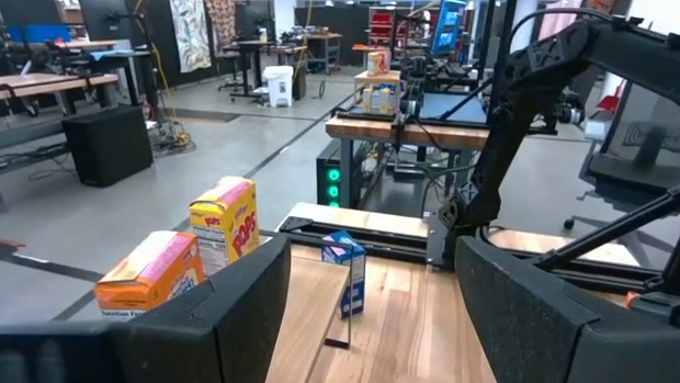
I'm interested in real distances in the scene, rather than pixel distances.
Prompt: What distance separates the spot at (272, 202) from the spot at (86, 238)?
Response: 4 ft

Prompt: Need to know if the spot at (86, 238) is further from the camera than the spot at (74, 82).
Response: No

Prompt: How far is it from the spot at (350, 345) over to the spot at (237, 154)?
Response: 11 ft

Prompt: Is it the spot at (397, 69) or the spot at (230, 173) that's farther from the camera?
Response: The spot at (230, 173)

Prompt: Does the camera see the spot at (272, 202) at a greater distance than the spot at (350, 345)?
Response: Yes

